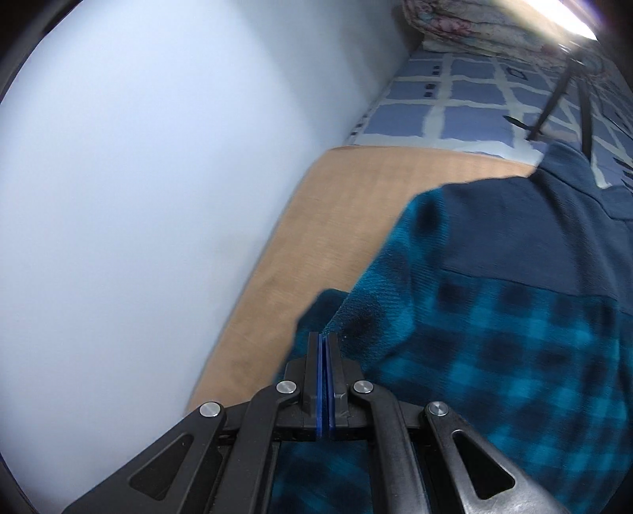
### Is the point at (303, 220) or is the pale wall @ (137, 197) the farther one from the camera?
point at (303, 220)

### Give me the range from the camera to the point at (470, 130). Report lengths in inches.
10.2

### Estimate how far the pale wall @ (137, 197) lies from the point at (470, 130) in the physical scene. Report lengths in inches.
16.9

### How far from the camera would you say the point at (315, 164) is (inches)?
13.3

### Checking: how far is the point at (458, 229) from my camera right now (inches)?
7.7

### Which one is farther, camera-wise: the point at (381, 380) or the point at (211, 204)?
point at (211, 204)

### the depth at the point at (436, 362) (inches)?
6.5

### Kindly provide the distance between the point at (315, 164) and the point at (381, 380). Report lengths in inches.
11.8

